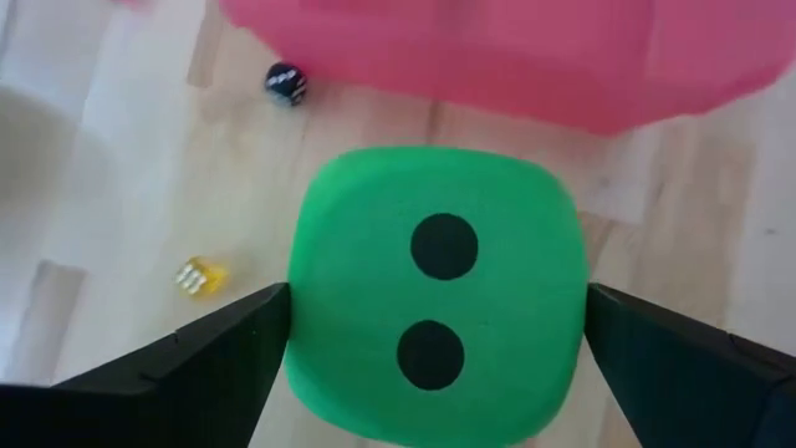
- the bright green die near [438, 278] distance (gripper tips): 0.4 in
